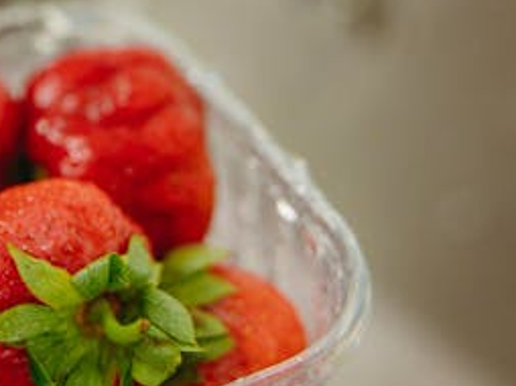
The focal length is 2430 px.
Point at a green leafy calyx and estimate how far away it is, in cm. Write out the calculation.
Location: (112, 328)
Edges: (27, 358), (226, 289)
Span in pixels = sqrt((226 - 27)**2 + (358 - 289)**2) = 211 px
Actual span ~ 3.4 cm
Depth = focal length * actual span / span in pixels = 2430 * 3.4 / 211 = 39.2 cm
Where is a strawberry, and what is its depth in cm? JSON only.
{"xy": [63, 305], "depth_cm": 39.3}
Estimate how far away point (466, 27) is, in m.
0.59
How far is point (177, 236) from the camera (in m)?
0.42
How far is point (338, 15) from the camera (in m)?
0.63
